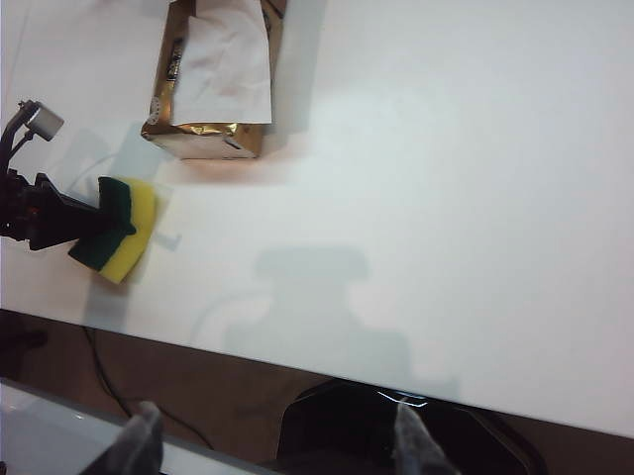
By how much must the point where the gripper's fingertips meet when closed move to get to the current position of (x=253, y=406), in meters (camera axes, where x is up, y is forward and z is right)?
(-0.438, 1.164, -0.185)

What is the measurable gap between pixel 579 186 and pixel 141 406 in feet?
4.817

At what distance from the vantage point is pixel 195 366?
1.375 metres

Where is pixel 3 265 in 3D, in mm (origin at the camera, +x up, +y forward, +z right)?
(-37, 559, -395)

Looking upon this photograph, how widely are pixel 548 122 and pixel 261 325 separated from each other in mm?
264

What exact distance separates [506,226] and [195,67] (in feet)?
0.917

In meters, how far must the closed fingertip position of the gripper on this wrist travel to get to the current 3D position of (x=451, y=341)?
0.235

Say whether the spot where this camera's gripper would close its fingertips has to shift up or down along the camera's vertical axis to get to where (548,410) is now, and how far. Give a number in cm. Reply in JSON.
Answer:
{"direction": "down", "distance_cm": 6.9}

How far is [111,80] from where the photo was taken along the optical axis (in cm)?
53.4

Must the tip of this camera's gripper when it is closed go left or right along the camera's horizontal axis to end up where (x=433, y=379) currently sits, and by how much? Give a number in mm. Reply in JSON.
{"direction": "right", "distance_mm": 84}

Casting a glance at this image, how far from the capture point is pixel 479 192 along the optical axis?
12.54 inches

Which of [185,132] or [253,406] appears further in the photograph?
[253,406]

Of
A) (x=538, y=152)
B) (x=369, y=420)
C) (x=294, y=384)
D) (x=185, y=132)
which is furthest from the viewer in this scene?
(x=294, y=384)

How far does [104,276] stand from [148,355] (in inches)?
43.55

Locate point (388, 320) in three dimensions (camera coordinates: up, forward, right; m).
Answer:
(-0.062, 0.329, 0.048)

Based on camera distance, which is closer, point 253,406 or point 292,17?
point 292,17

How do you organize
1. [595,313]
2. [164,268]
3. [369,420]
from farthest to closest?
[369,420], [164,268], [595,313]

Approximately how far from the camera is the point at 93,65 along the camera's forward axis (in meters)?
0.555

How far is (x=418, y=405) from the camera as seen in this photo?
3.054 ft

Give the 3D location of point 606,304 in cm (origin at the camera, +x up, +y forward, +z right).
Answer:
(-4.1, 27.2, 17.1)

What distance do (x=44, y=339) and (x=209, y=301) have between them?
1.668m

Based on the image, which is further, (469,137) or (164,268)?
(164,268)

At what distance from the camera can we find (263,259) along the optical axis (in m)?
0.390

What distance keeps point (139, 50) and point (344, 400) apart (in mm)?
813

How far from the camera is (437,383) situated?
0.306 meters

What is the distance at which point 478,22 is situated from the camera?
0.344 metres

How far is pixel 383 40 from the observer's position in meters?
0.378
